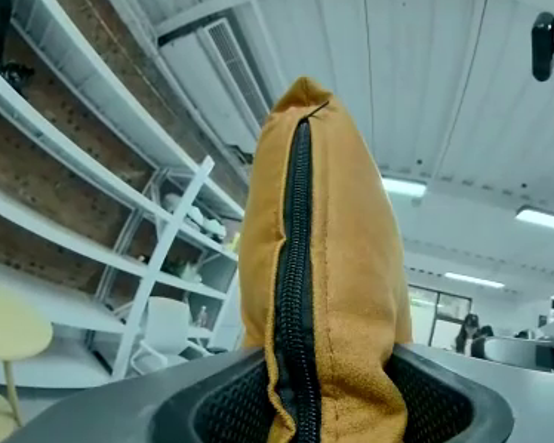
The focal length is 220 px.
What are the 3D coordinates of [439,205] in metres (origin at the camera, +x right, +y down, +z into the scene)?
(2.026, -0.236, 2.355)

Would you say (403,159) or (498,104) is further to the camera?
(403,159)

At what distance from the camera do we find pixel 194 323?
216.7 cm

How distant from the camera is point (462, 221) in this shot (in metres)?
2.38

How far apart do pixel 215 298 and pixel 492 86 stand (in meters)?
3.06

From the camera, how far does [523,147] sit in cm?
112.5

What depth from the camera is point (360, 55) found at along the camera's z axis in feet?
4.41

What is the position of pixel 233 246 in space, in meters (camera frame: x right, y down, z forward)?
(-0.450, 0.254, 2.313)

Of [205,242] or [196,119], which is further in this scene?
[196,119]

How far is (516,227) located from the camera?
6.187ft

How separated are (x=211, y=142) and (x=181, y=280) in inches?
62.41

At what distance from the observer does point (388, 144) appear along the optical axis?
1962 millimetres

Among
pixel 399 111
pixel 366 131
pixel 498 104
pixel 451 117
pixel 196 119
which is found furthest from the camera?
pixel 196 119

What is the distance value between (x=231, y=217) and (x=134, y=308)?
1.38 meters

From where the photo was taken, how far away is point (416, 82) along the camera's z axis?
1.30 m

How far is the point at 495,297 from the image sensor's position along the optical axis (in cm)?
370.5

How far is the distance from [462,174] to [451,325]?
14.639 feet

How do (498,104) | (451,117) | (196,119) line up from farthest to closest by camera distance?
(196,119) → (451,117) → (498,104)

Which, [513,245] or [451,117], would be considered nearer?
[451,117]

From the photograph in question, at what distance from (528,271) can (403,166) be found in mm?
3523

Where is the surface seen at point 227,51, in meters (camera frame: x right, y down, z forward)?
(-0.428, -1.299, 1.529)

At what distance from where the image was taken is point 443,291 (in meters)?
4.42

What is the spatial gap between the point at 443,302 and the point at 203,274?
17.885 feet
